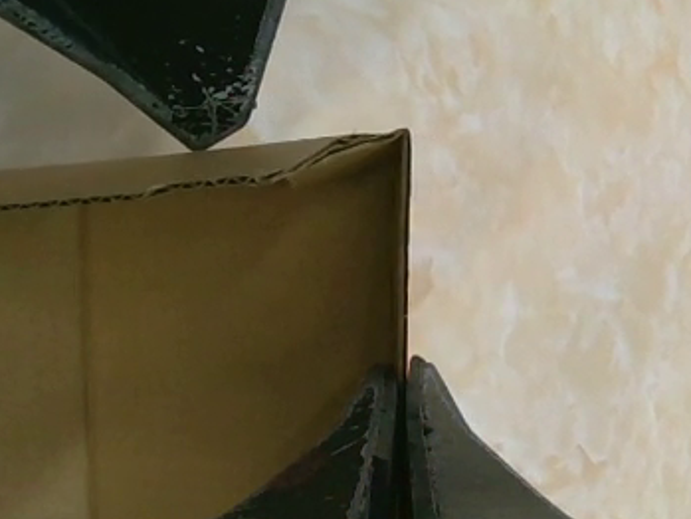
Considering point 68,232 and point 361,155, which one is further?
point 68,232

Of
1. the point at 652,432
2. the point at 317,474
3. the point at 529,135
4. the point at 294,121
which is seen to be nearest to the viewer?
the point at 317,474

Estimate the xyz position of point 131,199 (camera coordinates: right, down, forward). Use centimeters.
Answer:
(-4.5, -1.3, 16.9)

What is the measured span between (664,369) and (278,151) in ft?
0.963

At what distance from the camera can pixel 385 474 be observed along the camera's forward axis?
95 millimetres

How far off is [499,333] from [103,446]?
16.4 cm

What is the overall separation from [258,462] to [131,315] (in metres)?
0.042

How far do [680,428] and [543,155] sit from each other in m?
0.181

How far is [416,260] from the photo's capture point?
0.265m

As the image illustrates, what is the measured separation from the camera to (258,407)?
0.157 metres

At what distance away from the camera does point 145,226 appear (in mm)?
168

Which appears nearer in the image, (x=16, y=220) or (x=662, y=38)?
(x=16, y=220)

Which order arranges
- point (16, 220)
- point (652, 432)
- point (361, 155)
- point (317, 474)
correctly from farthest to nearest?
point (652, 432)
point (16, 220)
point (361, 155)
point (317, 474)

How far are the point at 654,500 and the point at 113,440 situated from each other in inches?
11.74

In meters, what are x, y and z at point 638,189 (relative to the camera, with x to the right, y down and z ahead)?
(0.141, -0.034, 0.361)

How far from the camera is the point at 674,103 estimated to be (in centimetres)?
38.5

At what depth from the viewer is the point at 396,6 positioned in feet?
0.850

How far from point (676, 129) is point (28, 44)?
31.7 centimetres

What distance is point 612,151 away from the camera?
1.137ft

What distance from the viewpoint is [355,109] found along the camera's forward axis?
247 millimetres

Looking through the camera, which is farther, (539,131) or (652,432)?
(652,432)

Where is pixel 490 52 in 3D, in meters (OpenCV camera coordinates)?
(0.055, -0.078, 0.290)

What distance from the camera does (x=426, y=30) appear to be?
268mm
